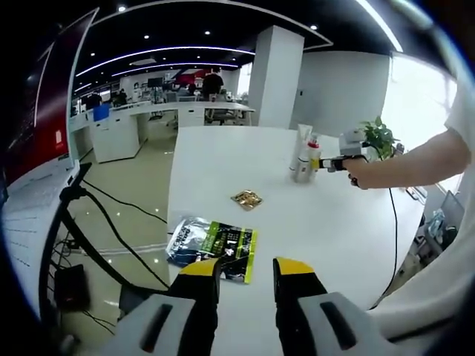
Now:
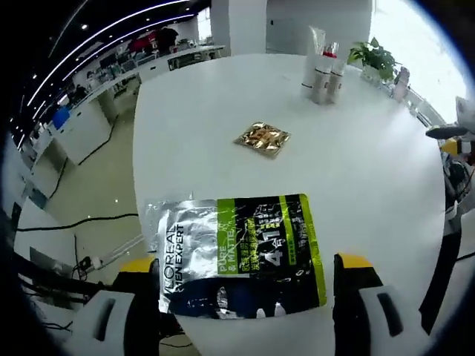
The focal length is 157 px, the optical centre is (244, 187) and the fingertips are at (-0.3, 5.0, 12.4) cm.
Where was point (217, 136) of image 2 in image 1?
[222, 191]
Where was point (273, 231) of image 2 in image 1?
[233, 240]
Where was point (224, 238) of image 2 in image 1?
[209, 237]
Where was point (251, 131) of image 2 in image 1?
[242, 194]
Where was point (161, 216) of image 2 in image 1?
[180, 220]
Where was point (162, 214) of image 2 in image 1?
[182, 220]
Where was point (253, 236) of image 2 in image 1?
[223, 240]
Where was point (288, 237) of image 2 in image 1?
[239, 245]
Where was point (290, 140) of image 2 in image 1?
[262, 204]
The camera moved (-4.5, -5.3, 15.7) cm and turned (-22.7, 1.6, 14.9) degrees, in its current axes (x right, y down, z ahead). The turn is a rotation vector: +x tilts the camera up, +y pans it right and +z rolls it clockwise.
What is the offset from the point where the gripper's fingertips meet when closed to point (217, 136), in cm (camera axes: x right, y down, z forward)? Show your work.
In image 1: (222, 191)
Lens distortion: small
Corrected for the turn = (222, 191) rotated by (22.7, -1.6, -14.9) degrees = (209, 133)
Shift in x = 209 - 217 = -8 px, too small to triangulate
Estimated depth ~ 22.8 cm
Right of the camera ~ -4.2 cm
Down from the camera ~ -7.9 cm
From the fingertips = (right, down, depth) - fingertips = (-4.2, -7.9, 22.8) - (-0.3, 5.0, 12.4) = (-3.9, -12.9, 10.4) cm
Between the fingers? no
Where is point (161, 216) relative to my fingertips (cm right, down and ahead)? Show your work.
In image 1: (180, 220)
Lens distortion: large, but it mostly cancels out here
Corrected for the turn = (180, 220) rotated by (22.7, -1.6, -14.9) degrees = (179, 174)
Shift in y = 174 - 216 = -42 px
Pixels from centre = 174 - 187 = -13 px
Depth = (focal length * move down - pixels from centre * move ahead) / shift = (157 * (-5.3) - (-13) * 15.7) / (-42) = (-832.1 - (-204.1)) / (-42) = -628 / (-42) = 15.0 cm
Right of the camera ~ -8.9 cm
Down from the camera ~ 3.0 cm
From the fingertips = (right, down, depth) - fingertips = (-8.9, 3.0, 15.0) - (-0.3, 5.0, 12.4) = (-8.6, -2.0, 2.6) cm
Between the fingers? no
